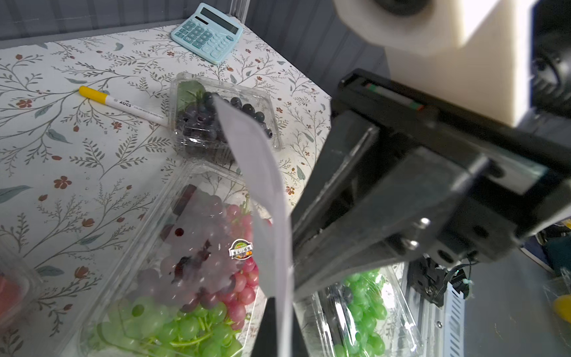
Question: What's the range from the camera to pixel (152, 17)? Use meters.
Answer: 0.527 m.

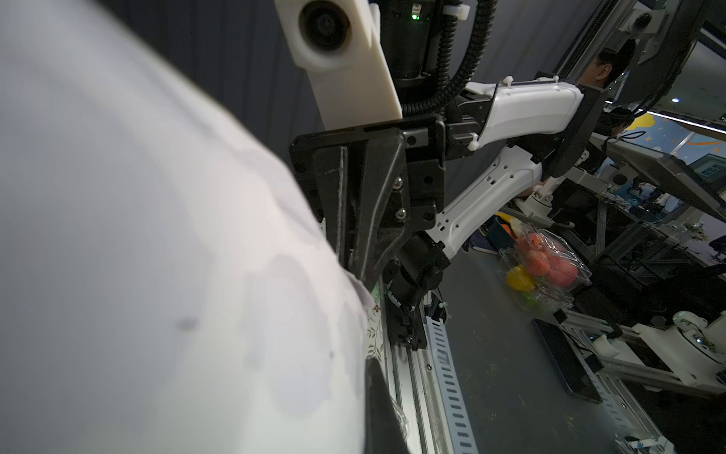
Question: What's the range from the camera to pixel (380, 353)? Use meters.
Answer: 0.413 m.

